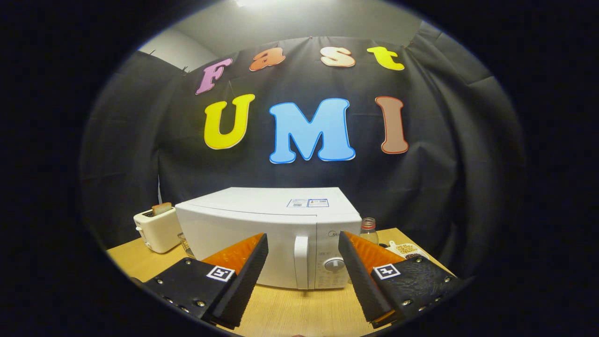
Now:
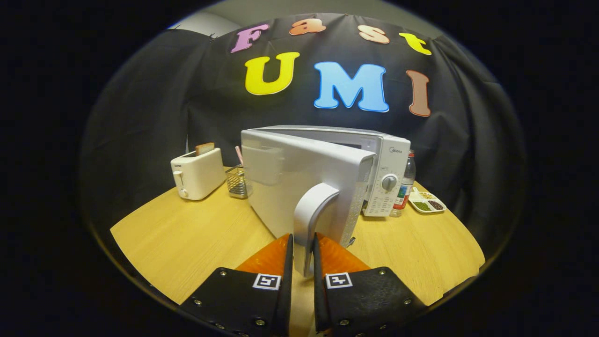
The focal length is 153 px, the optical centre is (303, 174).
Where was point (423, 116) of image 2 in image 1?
[399, 153]
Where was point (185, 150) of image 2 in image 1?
[157, 198]
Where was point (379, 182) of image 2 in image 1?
[321, 265]
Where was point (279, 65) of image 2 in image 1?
[235, 111]
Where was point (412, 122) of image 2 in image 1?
[388, 161]
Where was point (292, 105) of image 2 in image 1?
[250, 159]
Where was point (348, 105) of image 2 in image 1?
[307, 156]
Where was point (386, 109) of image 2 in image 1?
[352, 156]
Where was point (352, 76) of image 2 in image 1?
[310, 119]
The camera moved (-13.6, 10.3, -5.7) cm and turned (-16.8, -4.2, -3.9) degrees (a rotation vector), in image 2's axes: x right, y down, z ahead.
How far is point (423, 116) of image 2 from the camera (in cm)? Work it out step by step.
Match in image 1: (399, 153)
Lens distortion: too large to triangulate
Estimated depth ≈ 52.5 cm
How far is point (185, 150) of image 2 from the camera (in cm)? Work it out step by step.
Match in image 1: (157, 198)
Lens distortion: too large to triangulate
Estimated depth ≈ 80.6 cm
